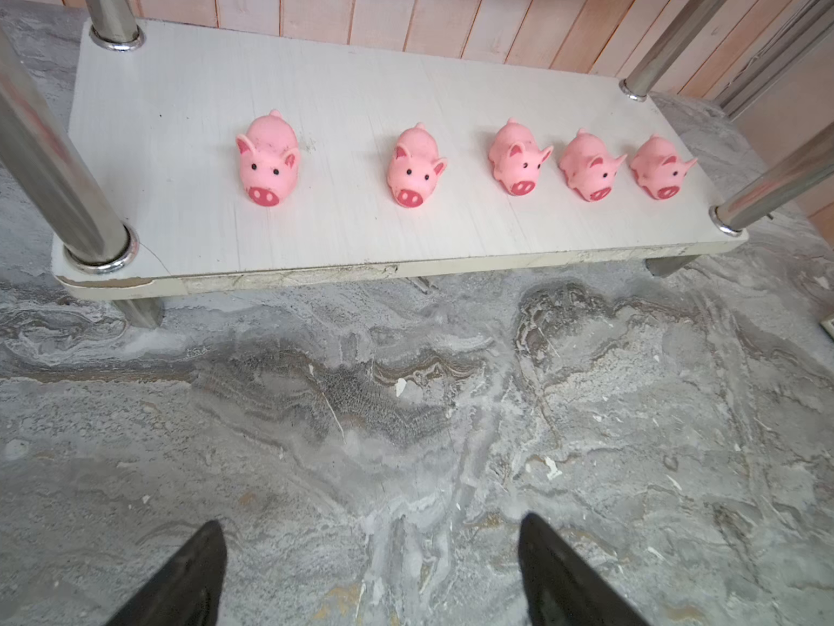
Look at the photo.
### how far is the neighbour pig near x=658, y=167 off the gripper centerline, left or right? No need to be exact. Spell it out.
right by twenty-two centimetres

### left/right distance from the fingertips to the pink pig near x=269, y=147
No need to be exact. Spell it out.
left by five centimetres

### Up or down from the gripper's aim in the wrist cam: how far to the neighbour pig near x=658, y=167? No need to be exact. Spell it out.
up by six centimetres

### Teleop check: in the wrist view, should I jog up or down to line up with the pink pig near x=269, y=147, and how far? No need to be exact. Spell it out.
up by eight centimetres

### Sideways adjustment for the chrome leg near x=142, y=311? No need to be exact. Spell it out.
left by thirteen centimetres

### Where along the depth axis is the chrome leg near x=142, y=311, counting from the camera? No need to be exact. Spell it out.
twenty-one centimetres

